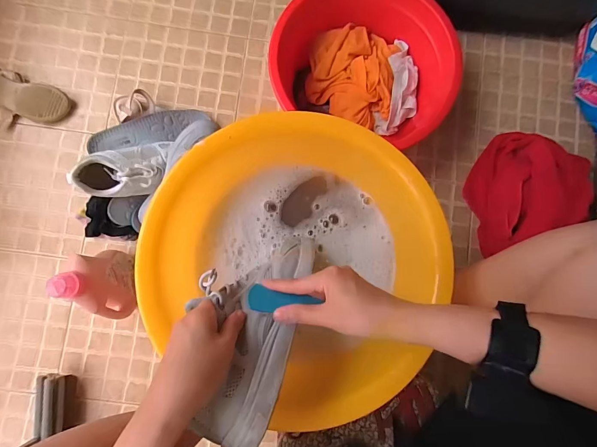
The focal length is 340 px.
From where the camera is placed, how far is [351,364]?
45.1 cm

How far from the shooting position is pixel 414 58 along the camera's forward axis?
0.769 meters

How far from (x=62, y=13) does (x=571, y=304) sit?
45.46 inches

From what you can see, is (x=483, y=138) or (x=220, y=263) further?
(x=483, y=138)

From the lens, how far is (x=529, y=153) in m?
0.764

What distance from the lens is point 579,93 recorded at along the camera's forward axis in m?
0.797

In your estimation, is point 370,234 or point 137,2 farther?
point 137,2

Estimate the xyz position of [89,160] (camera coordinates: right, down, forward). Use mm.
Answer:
(-414, -125, 663)

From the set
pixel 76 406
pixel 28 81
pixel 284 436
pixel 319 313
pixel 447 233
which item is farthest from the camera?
pixel 28 81

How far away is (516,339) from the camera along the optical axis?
28.6cm

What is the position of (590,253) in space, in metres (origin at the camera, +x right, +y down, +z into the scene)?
(0.290, 0.030, 0.333)

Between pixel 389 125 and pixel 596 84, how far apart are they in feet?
1.523

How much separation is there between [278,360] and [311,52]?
0.701 metres

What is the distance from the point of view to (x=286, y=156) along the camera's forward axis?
51.1cm

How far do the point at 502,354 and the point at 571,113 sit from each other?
2.727 feet

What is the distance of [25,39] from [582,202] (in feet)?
4.390

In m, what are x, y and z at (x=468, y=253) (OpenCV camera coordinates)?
(0.404, 0.071, 0.799)

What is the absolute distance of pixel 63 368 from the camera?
2.428ft

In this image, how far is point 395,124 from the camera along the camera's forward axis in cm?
78.6

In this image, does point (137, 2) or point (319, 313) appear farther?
point (137, 2)

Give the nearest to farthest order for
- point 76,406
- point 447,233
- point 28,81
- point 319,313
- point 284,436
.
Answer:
point 319,313 < point 447,233 < point 284,436 < point 76,406 < point 28,81

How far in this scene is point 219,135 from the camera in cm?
42.4

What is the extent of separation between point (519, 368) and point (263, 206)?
0.362m
